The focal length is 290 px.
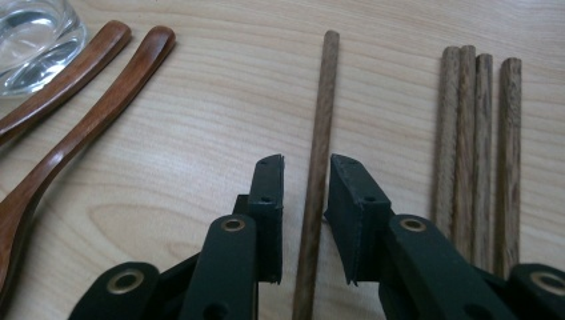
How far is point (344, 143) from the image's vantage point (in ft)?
0.41

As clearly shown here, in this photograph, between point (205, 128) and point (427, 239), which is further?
point (205, 128)

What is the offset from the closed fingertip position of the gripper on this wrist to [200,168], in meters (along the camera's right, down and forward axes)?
(-0.044, -0.003, 0.013)

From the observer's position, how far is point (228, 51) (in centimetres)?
15.5

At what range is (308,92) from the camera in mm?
140

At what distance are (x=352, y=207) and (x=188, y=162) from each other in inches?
3.17

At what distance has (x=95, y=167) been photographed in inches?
5.08

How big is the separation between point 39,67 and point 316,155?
15.0 centimetres

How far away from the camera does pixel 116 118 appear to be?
0.14m

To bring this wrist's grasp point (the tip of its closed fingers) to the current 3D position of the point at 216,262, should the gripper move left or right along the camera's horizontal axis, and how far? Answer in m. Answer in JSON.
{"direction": "left", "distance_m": 0.022}

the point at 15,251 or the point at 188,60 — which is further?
the point at 188,60

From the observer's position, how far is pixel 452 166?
113mm

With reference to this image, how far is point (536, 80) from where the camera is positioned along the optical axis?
135 millimetres

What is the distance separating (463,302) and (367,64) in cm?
12.2

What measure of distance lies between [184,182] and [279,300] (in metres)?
0.06

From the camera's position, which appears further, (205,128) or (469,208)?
(205,128)

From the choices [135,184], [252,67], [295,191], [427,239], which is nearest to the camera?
[427,239]

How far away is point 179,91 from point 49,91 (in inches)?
2.49

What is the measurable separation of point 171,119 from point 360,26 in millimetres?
111

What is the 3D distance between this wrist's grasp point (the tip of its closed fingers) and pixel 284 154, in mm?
18

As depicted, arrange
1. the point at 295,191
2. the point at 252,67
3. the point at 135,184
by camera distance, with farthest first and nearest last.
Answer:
the point at 252,67 > the point at 135,184 > the point at 295,191

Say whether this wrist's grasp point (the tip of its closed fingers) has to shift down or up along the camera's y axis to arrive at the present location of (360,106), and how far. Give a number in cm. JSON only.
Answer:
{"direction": "up", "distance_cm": 3.2}

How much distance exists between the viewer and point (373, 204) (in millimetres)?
70

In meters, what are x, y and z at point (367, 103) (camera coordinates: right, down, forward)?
(0.040, -0.026, 0.135)

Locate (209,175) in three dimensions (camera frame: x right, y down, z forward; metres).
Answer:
(-0.031, 0.007, 0.124)

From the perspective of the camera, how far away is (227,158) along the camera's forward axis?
0.13 metres

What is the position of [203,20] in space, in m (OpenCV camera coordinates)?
(-0.045, -0.080, 0.166)
